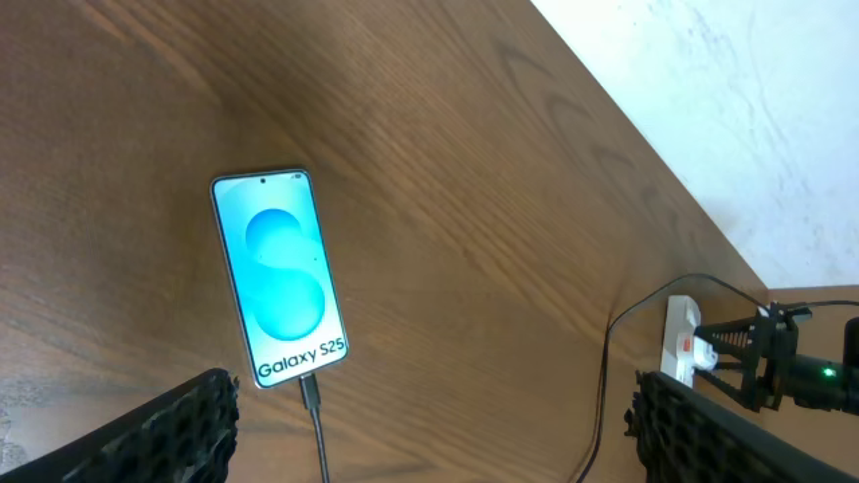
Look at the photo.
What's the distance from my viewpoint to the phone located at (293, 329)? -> Roughly 30.9cm.
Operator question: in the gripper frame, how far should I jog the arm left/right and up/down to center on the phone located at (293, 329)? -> 9.9cm left and 11.9cm down.
